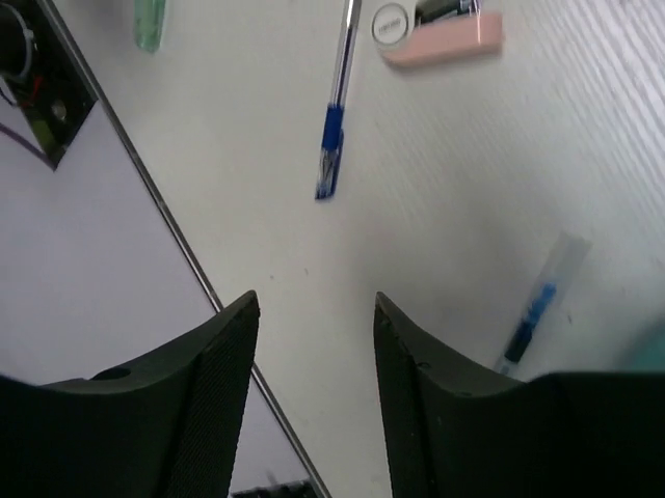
The Euclidean distance from the gripper fingertips to the blue pen @ [334, 134] is 153 millimeters.
